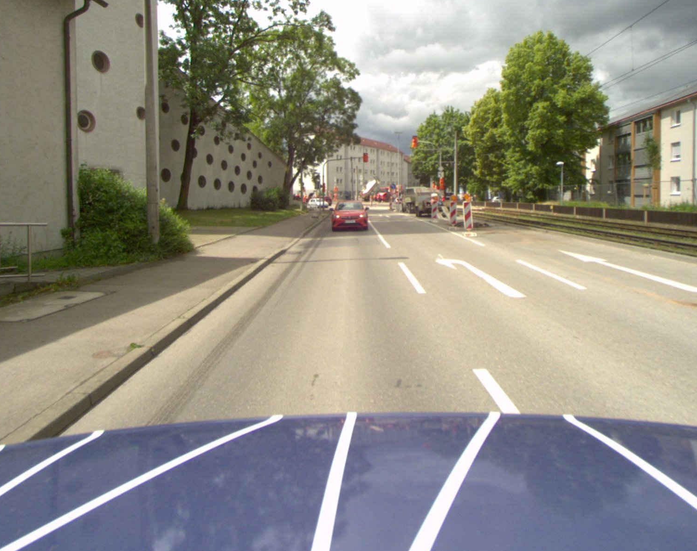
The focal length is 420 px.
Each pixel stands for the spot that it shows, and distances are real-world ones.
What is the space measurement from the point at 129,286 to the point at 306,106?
41.7m

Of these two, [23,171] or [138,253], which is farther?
[138,253]

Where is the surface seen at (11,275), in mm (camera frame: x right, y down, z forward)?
(-5847, -44, 7527)

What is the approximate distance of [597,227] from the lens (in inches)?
791

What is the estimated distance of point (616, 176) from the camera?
135 feet

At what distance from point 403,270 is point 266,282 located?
3.19 meters

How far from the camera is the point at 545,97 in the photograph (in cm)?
3723

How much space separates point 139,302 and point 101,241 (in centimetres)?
351

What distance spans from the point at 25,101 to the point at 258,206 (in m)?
25.9

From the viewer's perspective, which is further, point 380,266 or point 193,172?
point 193,172

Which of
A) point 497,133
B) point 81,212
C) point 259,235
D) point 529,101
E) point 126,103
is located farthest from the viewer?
point 497,133

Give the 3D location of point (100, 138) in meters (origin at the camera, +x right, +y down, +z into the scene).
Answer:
(-11.95, -6.62, 19.61)

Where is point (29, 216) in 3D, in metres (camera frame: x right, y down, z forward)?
(-6.44, -1.24, 8.54)

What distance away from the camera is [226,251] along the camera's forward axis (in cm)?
1273

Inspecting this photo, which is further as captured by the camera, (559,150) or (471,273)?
(559,150)

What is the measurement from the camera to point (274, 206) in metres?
34.0

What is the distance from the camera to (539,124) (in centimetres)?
3738

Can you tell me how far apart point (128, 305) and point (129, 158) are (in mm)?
17798

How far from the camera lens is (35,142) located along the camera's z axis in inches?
331

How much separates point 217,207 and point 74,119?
2675cm

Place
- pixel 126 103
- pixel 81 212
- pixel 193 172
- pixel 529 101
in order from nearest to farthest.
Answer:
1. pixel 81 212
2. pixel 126 103
3. pixel 193 172
4. pixel 529 101

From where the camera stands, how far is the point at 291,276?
9265mm

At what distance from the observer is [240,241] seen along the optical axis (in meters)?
15.1
